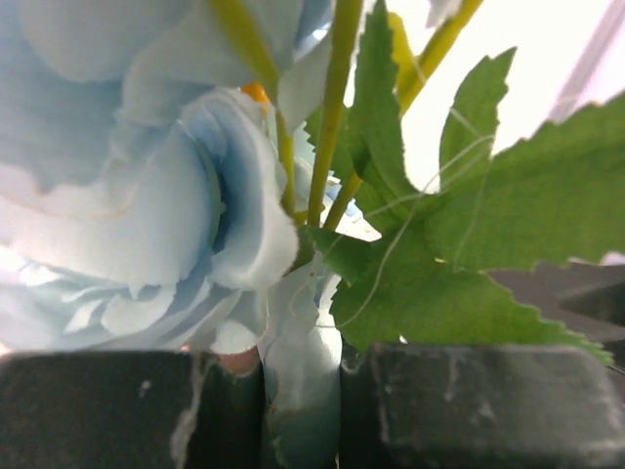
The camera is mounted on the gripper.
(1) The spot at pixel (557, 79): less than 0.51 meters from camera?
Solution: no
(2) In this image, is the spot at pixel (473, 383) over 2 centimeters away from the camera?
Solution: yes
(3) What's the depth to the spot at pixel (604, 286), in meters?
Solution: Estimated at 0.375 meters.
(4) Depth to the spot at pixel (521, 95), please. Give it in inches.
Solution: 34.9 inches from the camera.
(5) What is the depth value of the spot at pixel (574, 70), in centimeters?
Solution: Somewhere near 86.9 centimeters.
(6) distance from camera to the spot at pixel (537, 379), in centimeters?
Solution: 3.2 centimeters, roughly.
